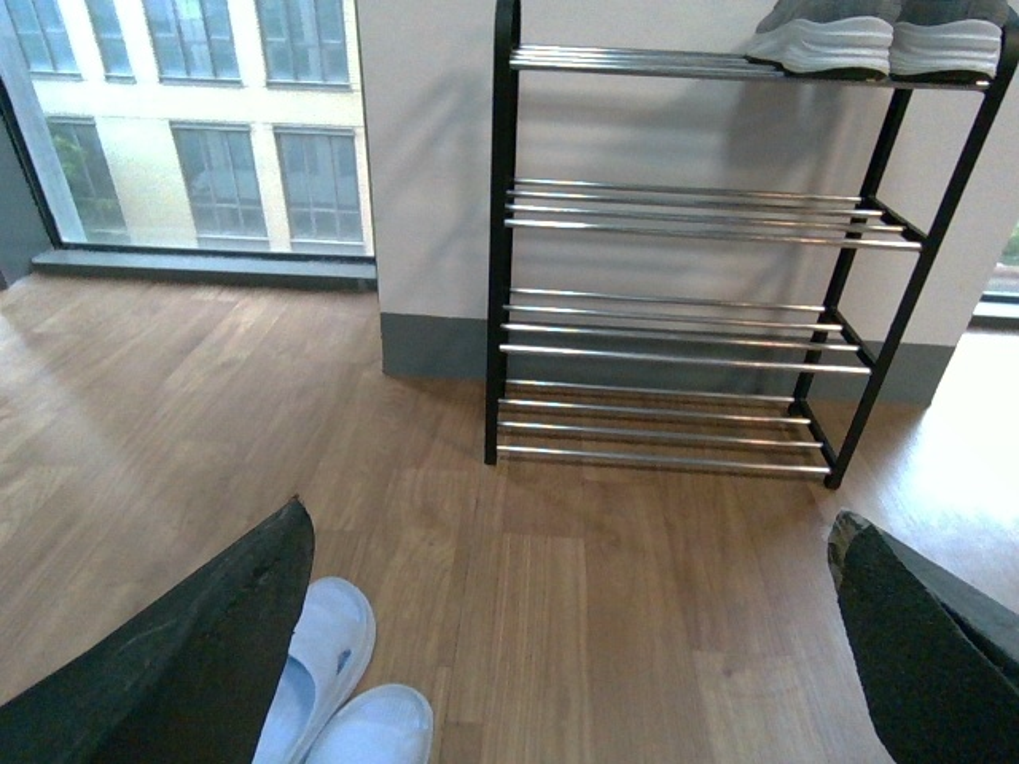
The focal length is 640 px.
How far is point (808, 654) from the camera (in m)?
0.66
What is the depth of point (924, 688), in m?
0.08
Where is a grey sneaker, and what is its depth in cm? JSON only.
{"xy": [808, 35], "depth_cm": 56.5}
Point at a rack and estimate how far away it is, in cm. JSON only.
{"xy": [550, 417], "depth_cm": 100.3}
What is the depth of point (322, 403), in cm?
105.3
